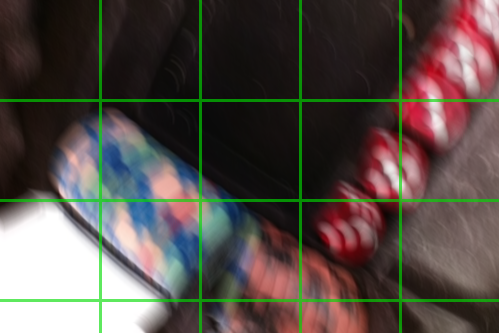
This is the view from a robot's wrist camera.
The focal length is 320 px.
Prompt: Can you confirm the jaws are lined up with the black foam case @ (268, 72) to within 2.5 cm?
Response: no

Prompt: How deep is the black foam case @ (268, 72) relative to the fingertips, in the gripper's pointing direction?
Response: about 4 cm

